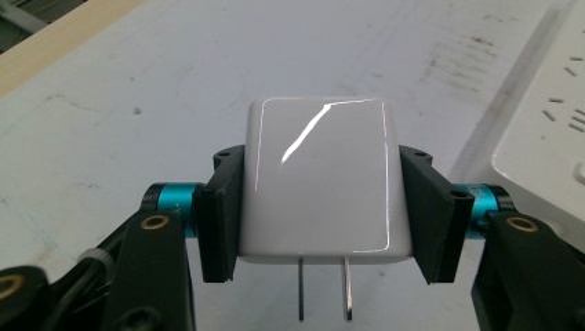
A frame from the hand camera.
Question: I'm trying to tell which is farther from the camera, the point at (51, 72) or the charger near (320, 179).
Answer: the point at (51, 72)

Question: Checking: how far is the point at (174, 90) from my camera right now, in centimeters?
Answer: roughly 21.9 cm

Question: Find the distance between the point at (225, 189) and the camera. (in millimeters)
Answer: roughly 76 mm

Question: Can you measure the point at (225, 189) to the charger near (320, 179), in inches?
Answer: roughly 1.2 in

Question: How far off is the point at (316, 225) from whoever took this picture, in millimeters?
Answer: roughly 87 mm

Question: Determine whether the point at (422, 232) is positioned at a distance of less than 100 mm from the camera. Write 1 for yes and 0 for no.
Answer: 1

